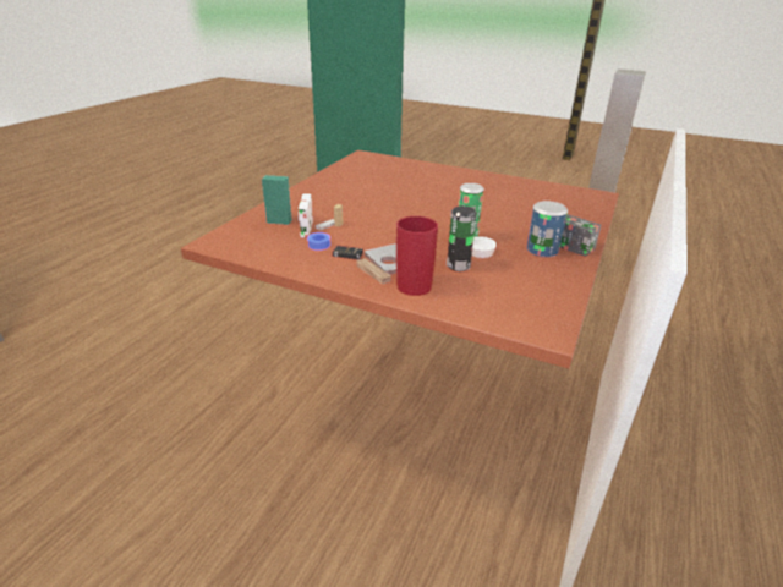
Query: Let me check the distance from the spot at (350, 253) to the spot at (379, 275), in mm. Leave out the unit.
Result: 116
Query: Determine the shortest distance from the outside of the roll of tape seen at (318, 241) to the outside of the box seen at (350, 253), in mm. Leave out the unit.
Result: 25
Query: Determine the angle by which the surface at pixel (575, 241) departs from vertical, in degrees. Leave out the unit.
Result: 0
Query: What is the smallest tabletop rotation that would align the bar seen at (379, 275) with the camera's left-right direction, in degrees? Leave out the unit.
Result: 53
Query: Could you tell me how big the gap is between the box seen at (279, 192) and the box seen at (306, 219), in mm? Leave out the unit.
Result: 34
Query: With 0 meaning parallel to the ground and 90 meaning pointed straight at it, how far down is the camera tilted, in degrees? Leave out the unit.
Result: 32
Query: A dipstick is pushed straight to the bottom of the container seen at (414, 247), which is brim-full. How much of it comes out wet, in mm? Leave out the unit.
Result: 138
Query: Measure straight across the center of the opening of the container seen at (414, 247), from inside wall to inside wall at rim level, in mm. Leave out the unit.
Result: 74
